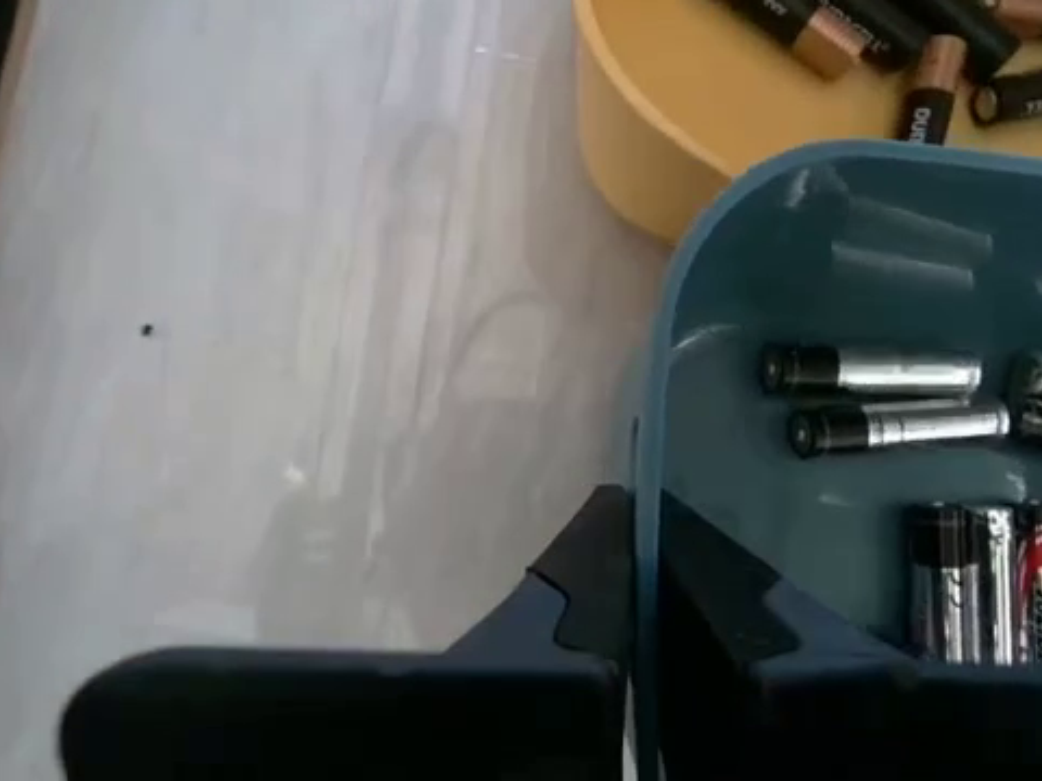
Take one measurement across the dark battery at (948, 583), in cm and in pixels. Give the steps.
Physical size ~ 1.2 cm
Edges: (912, 585), (977, 582)
Size in the image = sqrt((977 - 912)**2 + (585 - 582)**2) = 65 px
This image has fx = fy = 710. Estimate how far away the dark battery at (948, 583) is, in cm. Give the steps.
Depth = focal length * physical size / size in the image = 710 * 1.2 / 65 = 13.1 cm
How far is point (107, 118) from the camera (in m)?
0.15
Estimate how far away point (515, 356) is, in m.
0.15
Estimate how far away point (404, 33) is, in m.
0.15
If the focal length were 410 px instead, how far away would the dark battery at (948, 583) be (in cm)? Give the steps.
Depth = focal length * physical size / size in the image = 410 * 1.2 / 65 = 7.6 cm
